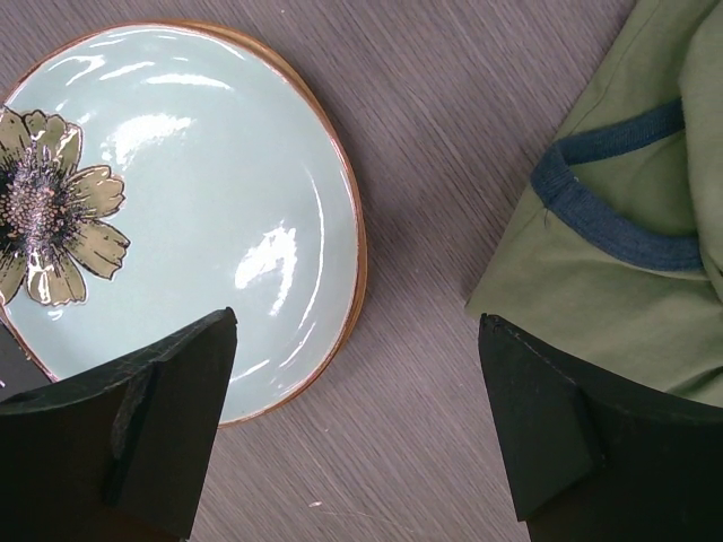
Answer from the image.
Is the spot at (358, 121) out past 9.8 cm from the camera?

Yep

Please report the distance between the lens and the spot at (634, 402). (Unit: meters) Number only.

0.075

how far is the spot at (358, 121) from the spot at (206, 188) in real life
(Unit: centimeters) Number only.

8.3

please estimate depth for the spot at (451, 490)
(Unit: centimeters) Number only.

26.4

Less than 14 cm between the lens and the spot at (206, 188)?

Nope

